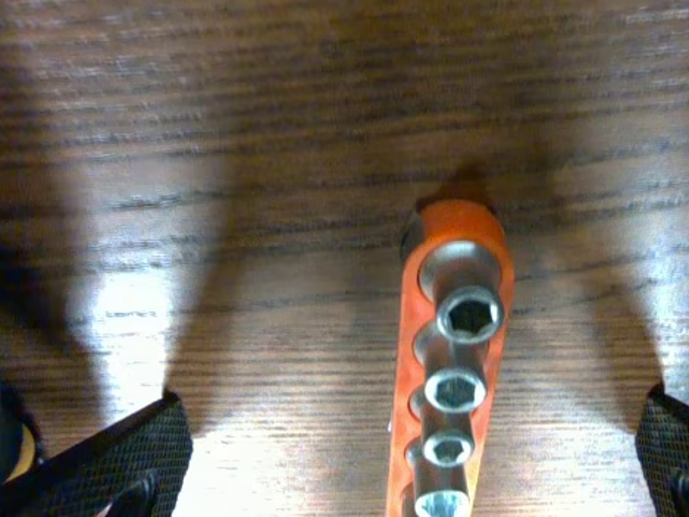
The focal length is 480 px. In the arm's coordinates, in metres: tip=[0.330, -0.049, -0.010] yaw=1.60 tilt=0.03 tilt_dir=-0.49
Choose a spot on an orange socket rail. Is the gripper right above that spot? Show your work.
Orange socket rail: at (453, 357)
Where the gripper would land: (411, 422)
Offset right in the image ≈ 0.006 m
Offset up in the image ≈ 0.031 m
Image right, in the arm's axes = (cos(yaw), sin(yaw)) = (cos(1.60), sin(1.60)) = (-0.029, 1.000)
Image up, in the arm's axes = (-sin(yaw), cos(yaw)) = (-1.000, -0.029)
Move = offset right * image right + offset up * image up = 0.006 * (-0.029, 1.000) + 0.031 * (-1.000, -0.029) = (-0.031, 0.005) m
New position = tip + move = (0.330, -0.049) + (-0.031, 0.005) = (0.299, -0.044) m
Length of the move = sqrt((-0.031)^2 + 0.005^2) = 0.031 m
Lined up (within 0.02 m)? 0.031 >= 0.02, so no
